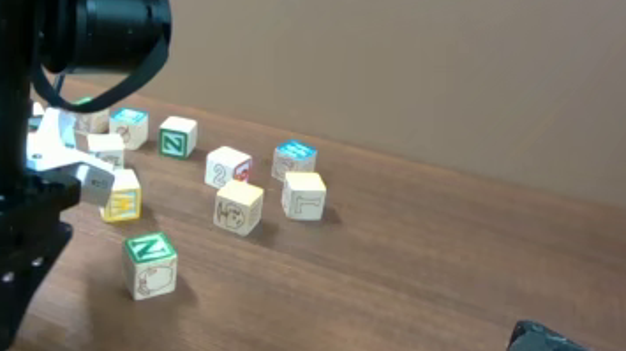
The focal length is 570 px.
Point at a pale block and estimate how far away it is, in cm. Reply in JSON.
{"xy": [302, 193], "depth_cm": 47.8}
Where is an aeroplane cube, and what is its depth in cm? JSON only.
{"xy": [150, 254], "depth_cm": 37.5}
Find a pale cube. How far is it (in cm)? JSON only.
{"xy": [177, 129], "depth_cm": 56.4}
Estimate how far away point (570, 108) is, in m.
0.54
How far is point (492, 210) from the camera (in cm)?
53.0
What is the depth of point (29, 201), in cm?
27.2
